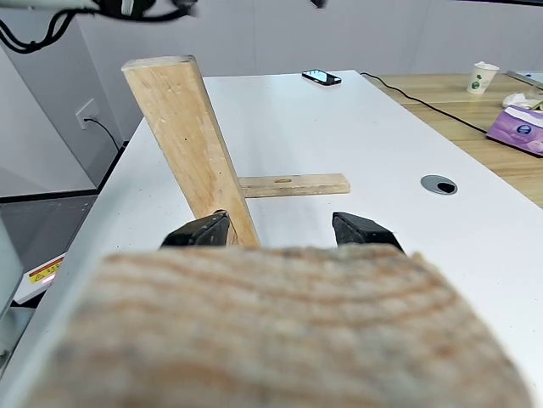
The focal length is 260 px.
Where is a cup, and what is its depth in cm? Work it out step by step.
Location: (479, 76)
Endpoints: (471, 75), (490, 81)
Size in pixels = sqrt((490 - 471)^2 + (81 - 75)^2) = 20 px
True size ≈ 6.5 cm
Distance = focal length * true size / size in pixels = 260 * 6.5 / 20 = 84.5 cm
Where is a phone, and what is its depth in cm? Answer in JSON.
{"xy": [322, 78], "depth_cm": 91.6}
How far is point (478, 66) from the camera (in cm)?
88.1
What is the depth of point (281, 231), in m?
0.37
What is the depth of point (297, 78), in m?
0.96
